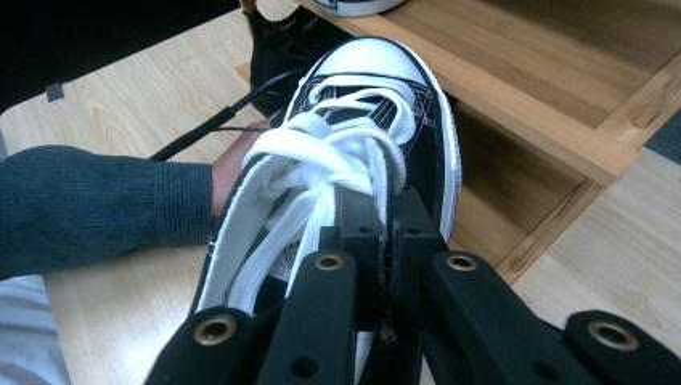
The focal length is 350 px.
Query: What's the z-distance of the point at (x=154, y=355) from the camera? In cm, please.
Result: 30.6cm.
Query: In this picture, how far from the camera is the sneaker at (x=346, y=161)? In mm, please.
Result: 114mm.
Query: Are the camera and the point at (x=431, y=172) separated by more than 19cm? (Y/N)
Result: N.
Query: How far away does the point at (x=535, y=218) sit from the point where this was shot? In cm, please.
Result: 34.9cm.
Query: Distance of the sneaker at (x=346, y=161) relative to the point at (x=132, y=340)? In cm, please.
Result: 31.2cm.
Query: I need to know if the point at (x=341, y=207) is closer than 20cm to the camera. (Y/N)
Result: Y.
